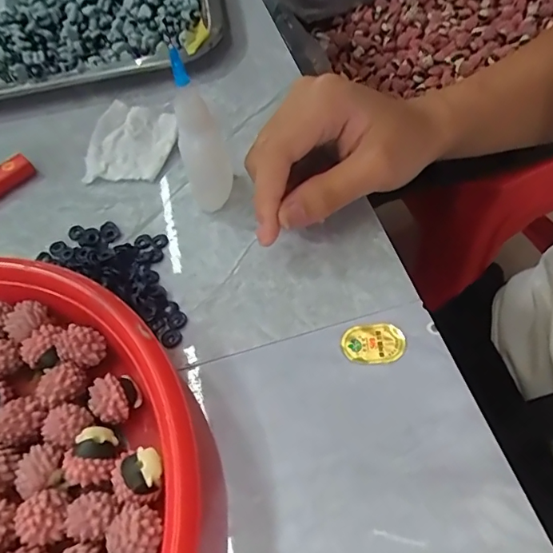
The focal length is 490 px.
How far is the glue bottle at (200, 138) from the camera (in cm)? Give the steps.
Edge pixels: (169, 48), (222, 207)
True size ≈ 8.5 cm
Size in pixels = √((222 − 169)² + (207 − 48)²) = 168 px
Distance = focal length × true size ÷ size in pixels = 490 × 8.5 ÷ 168 = 24.8 cm
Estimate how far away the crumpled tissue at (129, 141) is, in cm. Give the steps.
Edge pixels: (89, 141), (176, 141)
True size ≈ 5.6 cm
Size in pixels = 176 − 89 = 87 px
Distance = focal length × true size ÷ size in pixels = 490 × 5.6 ÷ 87 = 31.5 cm
